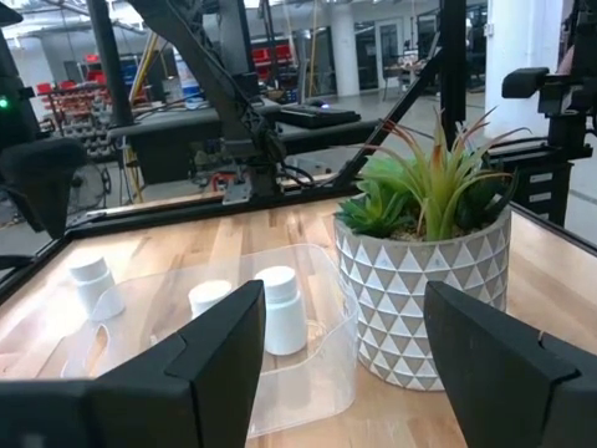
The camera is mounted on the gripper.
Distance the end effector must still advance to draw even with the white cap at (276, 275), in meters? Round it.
0.22 m
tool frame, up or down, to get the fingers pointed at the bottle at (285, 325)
down
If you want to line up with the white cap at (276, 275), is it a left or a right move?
left
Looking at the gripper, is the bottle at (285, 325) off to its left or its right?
left
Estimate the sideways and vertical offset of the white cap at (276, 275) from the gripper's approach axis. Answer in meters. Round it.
left by 0.04 m and down by 0.11 m
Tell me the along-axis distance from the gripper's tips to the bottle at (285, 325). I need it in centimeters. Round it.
21 cm
